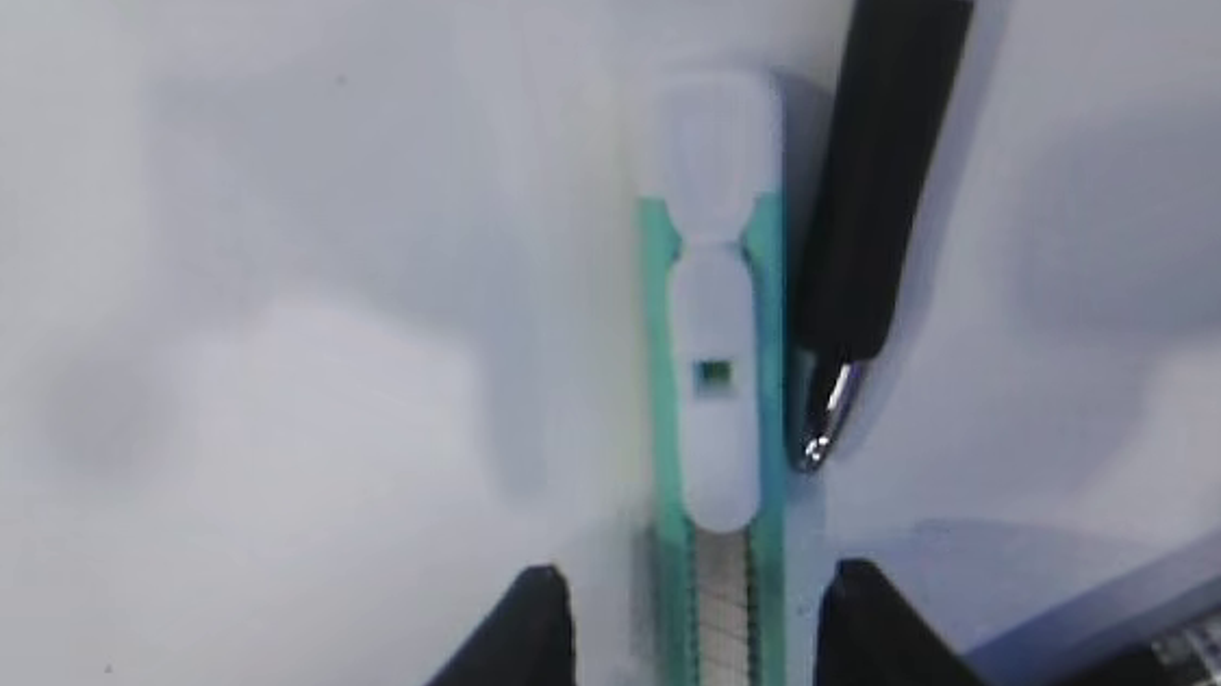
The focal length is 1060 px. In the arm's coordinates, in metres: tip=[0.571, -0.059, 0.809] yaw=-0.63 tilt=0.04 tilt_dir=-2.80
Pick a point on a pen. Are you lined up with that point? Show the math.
Pen: pixel (915, 1)
Where the gripper would land: (689, 559)
Error right in the picture ≈ 0.021 m
Error up in the picture ≈ 0.063 m
Picture right, in the arm's axes = (cos(yaw), sin(yaw)) = (cos(-0.63), sin(-0.63)) = (0.808, -0.589)
Picture up, in the arm's axes = (-sin(yaw), cos(yaw)) = (0.589, 0.808)
Move = error right × picture right + error up × picture up = 0.021 × (0.808, -0.589) + 0.063 × (0.589, 0.808) = (0.054, 0.039) m
Target = tip + move = (0.571, -0.059) + (0.054, 0.039) = (0.625, -0.020) m
Length of the move = √(0.054² + 0.039²) = 0.067 m
Lined up (within 0.02 m)? 0.067 ≥ 0.02, so no
